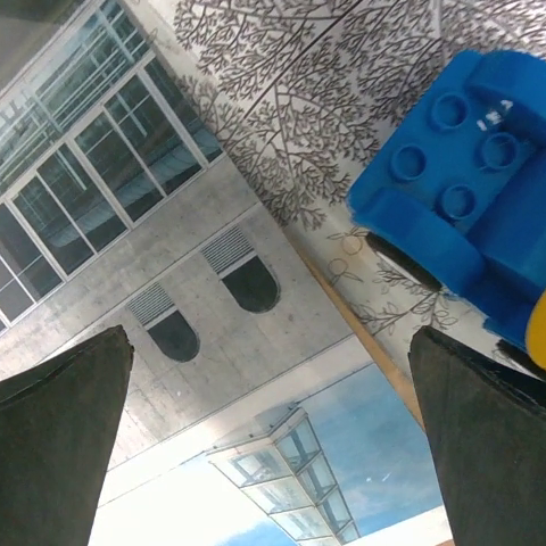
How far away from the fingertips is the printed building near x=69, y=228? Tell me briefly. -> From the fingertips, the distance to the printed building near x=69, y=228 comes to 85 mm.
